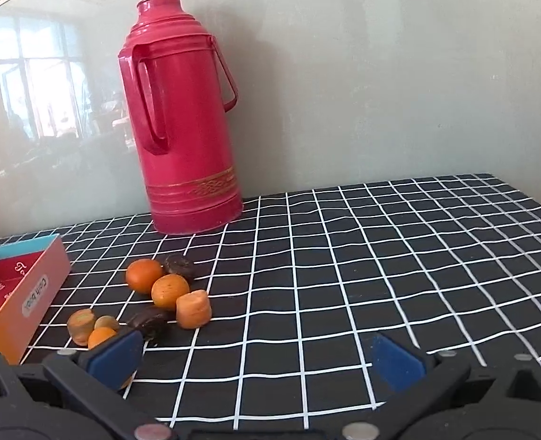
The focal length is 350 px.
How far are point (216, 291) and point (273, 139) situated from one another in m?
0.342

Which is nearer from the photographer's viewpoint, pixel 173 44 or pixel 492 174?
pixel 173 44

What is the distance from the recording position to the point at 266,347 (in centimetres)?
27.6

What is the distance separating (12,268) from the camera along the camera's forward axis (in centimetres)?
43.1

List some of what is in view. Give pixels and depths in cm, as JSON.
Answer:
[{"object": "box", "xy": [30, 301], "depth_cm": 32.4}, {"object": "tablecloth", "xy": [409, 268], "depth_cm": 35.8}, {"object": "tall red thermos", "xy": [184, 126], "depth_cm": 46.7}]

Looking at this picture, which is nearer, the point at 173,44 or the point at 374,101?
the point at 173,44

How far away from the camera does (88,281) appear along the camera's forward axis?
1.381 ft

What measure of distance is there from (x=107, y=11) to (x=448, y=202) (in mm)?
687

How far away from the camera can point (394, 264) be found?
0.370 metres

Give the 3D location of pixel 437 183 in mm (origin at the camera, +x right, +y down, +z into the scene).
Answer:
(307, -71, 593)

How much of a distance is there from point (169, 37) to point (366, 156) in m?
0.398

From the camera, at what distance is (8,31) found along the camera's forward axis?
51.7 cm

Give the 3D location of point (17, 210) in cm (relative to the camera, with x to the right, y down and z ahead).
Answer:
(-57.9, -3.5, 65.8)

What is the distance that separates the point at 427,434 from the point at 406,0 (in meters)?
0.686

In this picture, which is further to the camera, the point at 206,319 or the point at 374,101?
the point at 374,101

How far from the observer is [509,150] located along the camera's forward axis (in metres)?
0.615

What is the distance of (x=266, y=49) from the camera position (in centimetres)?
56.3

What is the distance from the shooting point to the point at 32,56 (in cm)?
54.5
